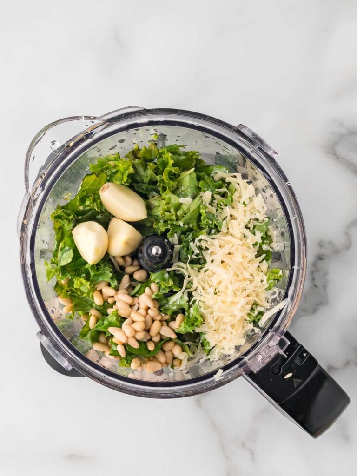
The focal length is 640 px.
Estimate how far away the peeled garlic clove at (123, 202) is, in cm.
42.3
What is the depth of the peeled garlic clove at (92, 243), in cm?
41.6
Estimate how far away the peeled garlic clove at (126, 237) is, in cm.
42.4
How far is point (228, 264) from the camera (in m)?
0.417
